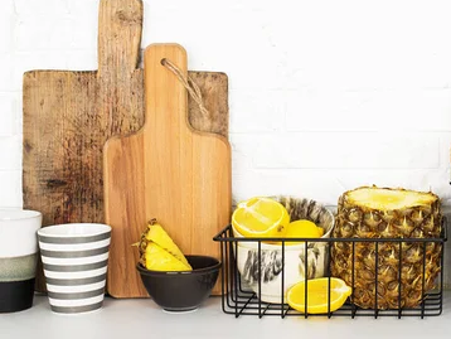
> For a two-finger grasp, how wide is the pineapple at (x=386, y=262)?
13 cm.
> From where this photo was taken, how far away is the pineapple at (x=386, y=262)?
155 cm.
